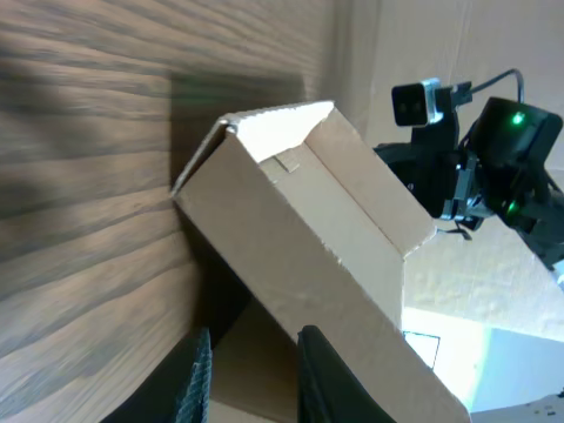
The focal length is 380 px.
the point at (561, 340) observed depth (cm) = 98.9
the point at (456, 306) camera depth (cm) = 104.7
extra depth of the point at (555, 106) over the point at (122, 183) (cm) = 72.1
